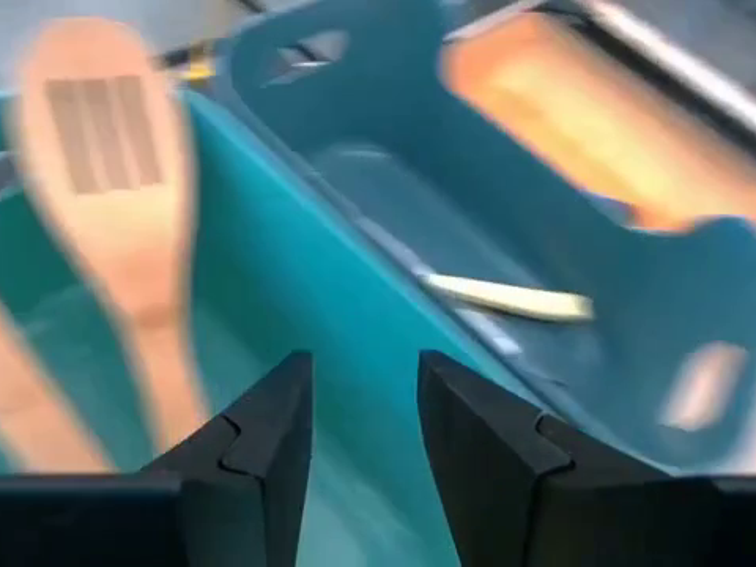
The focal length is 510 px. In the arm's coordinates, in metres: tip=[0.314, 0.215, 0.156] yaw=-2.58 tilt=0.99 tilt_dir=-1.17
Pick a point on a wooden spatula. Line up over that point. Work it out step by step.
Wooden spatula: at (101, 136)
Where the gripper would land: (263, 525)
Offset right in the picture: about -0.084 m
Offset up in the picture: about 0.108 m
Picture right, in the arm's axes = (cos(yaw), sin(yaw)) = (cos(-2.58), sin(-2.58)) = (-0.846, -0.533)
Picture up, in the arm's axes = (-sin(yaw), cos(yaw)) = (0.533, -0.846)
Move = offset right * picture right + offset up * picture up = -0.084 * (-0.846, -0.533) + 0.108 * (0.533, -0.846) = (0.129, -0.047) m
New position = tip + move = (0.314, 0.215) + (0.129, -0.047) = (0.443, 0.168) m
Length of the move = sqrt(0.129^2 + (-0.047)^2) = 0.137 m
Lined up before the move (within 0.02 m)? 0.137 >= 0.02, so no
